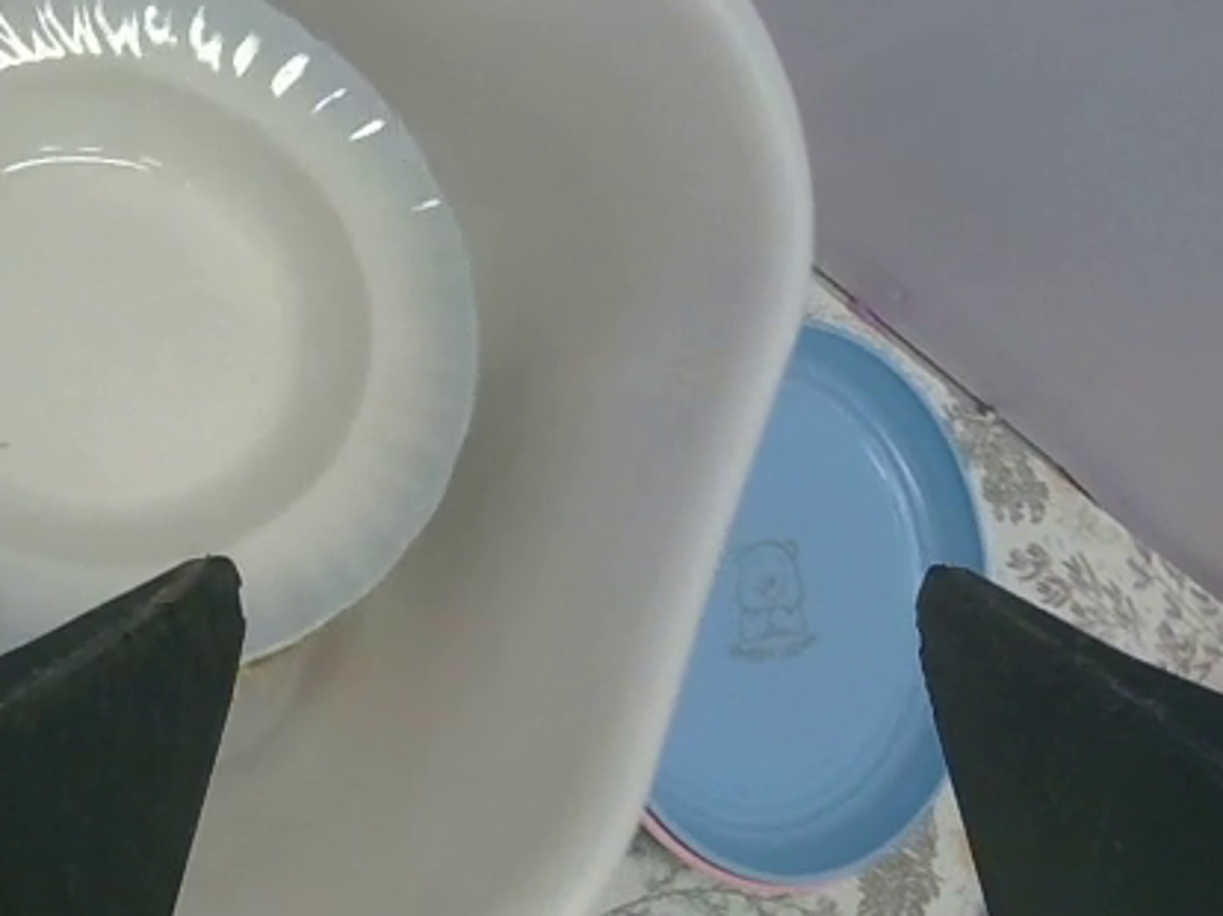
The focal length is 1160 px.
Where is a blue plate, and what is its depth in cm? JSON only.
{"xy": [804, 766], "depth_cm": 43.0}
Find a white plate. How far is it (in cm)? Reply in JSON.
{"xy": [69, 288], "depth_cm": 30.3}
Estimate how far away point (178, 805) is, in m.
0.130
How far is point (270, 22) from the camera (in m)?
0.318
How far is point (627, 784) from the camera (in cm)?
25.2
